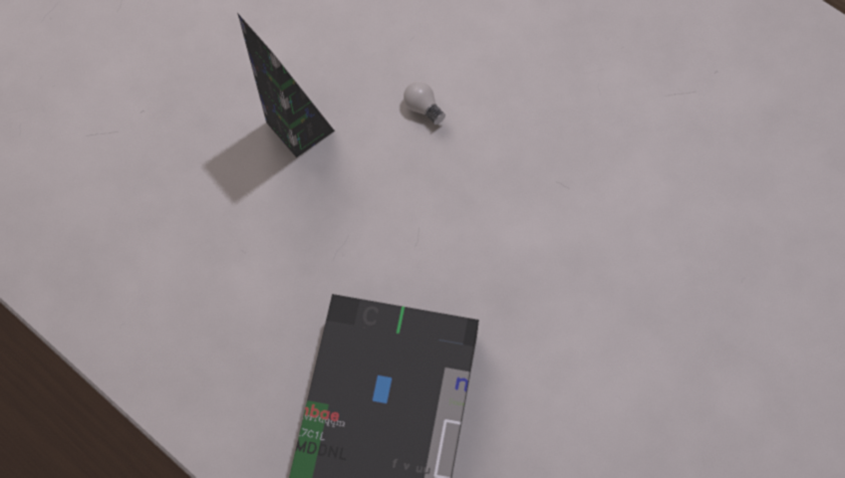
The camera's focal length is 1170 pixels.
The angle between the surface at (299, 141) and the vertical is 0°.
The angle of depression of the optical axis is 67°.
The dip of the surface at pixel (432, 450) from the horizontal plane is 0°.
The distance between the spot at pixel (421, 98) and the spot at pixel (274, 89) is 129 millimeters.
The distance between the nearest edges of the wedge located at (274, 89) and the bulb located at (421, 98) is 59 millimeters.
